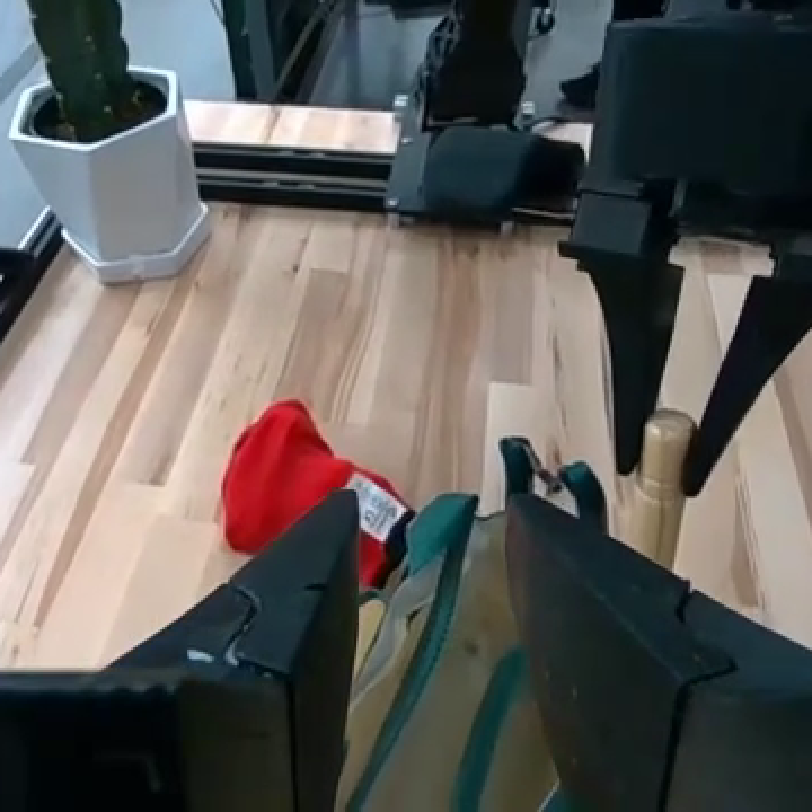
**Moving the bag @ 445,731 toward the stiff wooden tool handle @ 657,510: is that a move to the left or to the right in this view?**
right

**Judging by the image, which way, down or up, should the bag @ 445,731 go to reach the stiff wooden tool handle @ 657,510?**
up

